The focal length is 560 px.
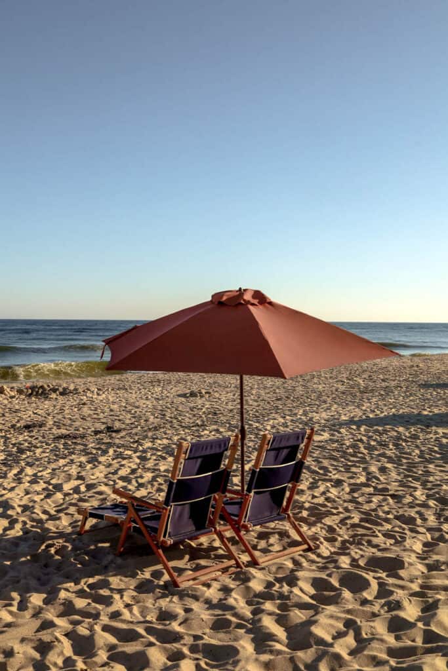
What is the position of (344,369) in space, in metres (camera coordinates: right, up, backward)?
(4.52, -1.29, -20.89)

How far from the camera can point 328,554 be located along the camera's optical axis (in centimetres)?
419

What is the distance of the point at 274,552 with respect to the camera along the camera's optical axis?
4312 millimetres

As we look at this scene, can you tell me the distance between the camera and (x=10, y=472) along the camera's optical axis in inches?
257

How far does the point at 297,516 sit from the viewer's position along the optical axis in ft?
16.6

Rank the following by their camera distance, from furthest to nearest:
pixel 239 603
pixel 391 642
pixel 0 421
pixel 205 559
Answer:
pixel 0 421 > pixel 205 559 > pixel 239 603 > pixel 391 642

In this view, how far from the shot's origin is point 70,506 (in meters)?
5.25

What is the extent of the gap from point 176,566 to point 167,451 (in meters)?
3.64

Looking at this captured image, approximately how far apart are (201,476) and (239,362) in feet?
2.92

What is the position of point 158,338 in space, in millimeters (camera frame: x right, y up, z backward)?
(-460, -21, -3914)

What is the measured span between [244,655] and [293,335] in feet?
6.70

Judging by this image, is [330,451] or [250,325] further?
[330,451]

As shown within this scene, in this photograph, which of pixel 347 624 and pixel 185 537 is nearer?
pixel 347 624

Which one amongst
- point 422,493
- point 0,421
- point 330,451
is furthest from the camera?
point 0,421

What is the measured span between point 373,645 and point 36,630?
183cm

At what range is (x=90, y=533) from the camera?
4621mm

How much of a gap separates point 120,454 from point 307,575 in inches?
164

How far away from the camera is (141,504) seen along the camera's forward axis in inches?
157

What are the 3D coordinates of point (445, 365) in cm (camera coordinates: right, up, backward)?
(943, -130, -2383)

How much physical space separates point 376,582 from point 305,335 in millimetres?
1715

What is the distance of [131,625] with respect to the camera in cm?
317

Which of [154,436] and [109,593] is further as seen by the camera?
[154,436]

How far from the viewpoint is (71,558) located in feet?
13.5
